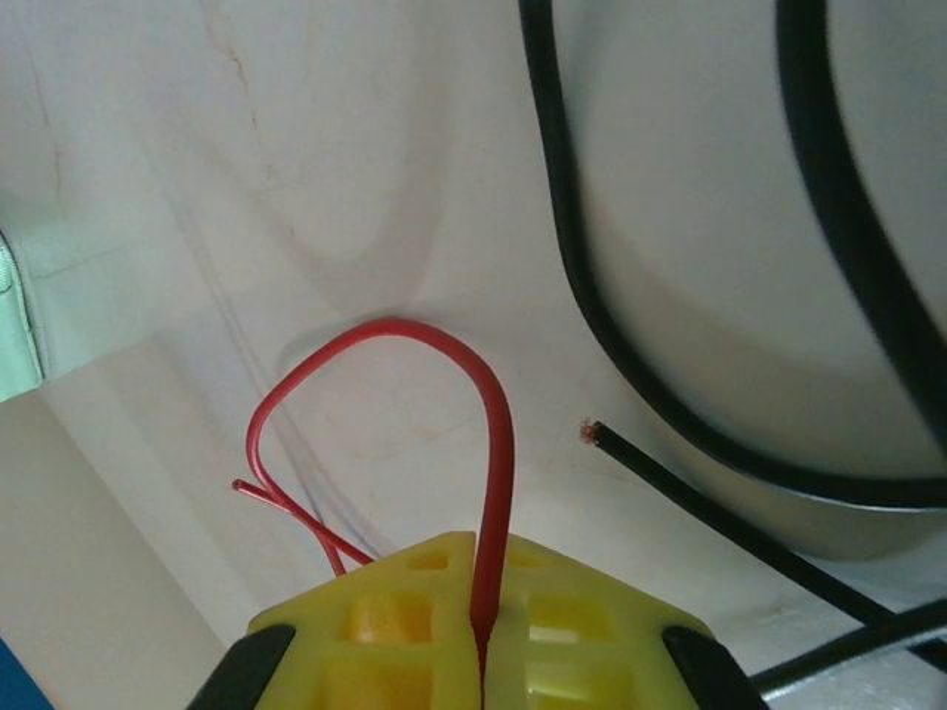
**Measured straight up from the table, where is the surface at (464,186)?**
Its height is 0.000 metres.

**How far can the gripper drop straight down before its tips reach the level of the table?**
The drop is 0.019 metres.

